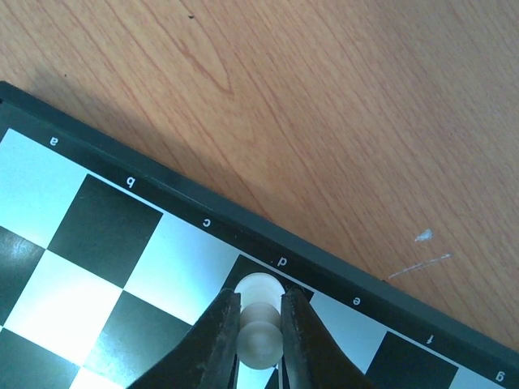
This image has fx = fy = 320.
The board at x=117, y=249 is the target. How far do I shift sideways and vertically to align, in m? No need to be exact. 0.05 m to the left and 0.00 m up
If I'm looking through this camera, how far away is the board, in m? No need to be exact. 0.12 m
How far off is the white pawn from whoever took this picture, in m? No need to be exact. 0.08 m
